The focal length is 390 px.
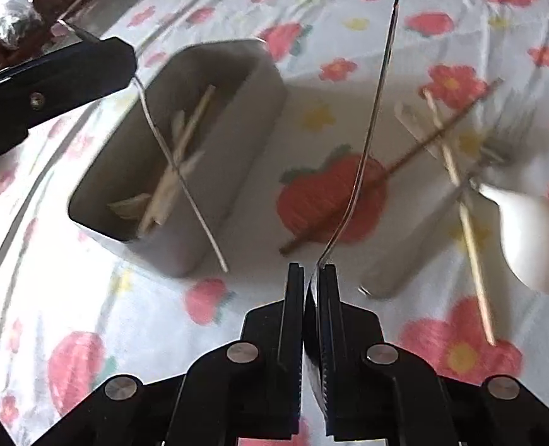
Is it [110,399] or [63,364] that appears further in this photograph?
[63,364]

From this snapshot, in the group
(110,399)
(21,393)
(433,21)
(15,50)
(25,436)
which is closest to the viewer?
(110,399)

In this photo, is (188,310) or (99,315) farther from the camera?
(99,315)

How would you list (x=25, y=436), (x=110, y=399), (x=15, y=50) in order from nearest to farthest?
(x=110, y=399)
(x=25, y=436)
(x=15, y=50)

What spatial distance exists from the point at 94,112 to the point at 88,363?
344 mm

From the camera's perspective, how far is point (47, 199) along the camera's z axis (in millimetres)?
412

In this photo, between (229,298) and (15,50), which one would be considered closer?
(229,298)

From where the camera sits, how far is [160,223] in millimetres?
238

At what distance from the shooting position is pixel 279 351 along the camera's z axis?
0.270ft

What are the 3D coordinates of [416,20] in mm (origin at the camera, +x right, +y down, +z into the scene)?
(143, -205, 337)

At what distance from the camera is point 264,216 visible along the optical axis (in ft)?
0.921

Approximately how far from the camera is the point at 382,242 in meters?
0.236

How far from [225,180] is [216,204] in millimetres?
19

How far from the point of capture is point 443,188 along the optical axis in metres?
0.238

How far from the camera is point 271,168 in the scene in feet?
0.993

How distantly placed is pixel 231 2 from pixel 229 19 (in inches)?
2.30

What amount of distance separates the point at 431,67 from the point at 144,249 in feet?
0.892

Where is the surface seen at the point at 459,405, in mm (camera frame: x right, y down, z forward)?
(35, 37, 65)

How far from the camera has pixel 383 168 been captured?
0.863 feet

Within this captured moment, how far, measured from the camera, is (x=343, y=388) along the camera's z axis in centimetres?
7.0

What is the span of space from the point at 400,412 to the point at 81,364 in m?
0.289

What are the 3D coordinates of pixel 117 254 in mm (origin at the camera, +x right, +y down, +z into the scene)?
(-127, 27, 297)

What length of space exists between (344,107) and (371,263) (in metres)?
0.142
